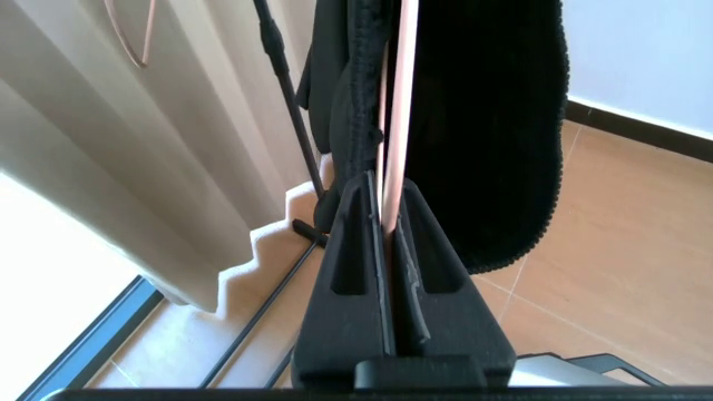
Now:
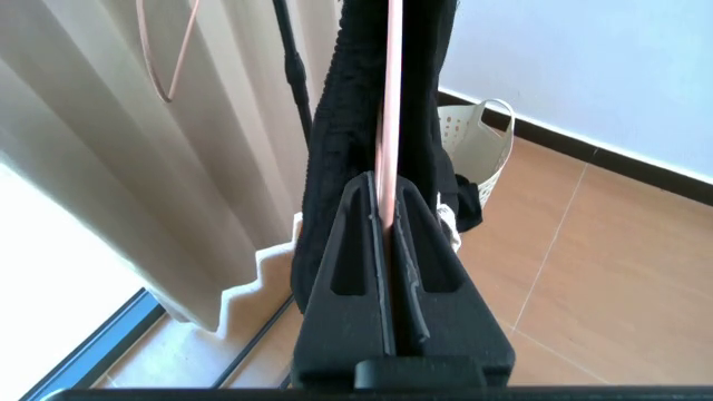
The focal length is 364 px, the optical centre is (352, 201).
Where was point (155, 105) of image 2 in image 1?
[130, 85]
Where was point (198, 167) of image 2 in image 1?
[183, 149]
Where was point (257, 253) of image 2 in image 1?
[252, 233]
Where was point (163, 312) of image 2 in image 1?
[161, 297]
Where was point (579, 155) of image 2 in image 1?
[573, 116]
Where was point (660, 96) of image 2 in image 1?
[655, 49]
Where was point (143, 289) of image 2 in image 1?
[139, 275]
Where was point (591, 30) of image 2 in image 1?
out of view
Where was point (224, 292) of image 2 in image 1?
[221, 273]
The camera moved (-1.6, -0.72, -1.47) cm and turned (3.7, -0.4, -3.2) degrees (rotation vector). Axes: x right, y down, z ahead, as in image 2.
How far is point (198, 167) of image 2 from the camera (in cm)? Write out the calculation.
In image 1: (183, 149)
Lens distortion: small
With the camera's turn undone = (183, 149) rotated by (-3.7, 0.4, 3.2) degrees = (190, 164)
Parallax in x = 190 − 198 = -8 px, too small to triangulate
Depth by eye ≈ 91.0 cm
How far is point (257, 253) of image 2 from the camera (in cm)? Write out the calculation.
In image 1: (252, 233)
Lens distortion: small
With the camera's turn undone = (252, 233) rotated by (-3.7, 0.4, 3.2) degrees = (252, 251)
Parallax in x = 252 − 257 = -5 px, too small to triangulate
Depth by eye ≈ 129.2 cm
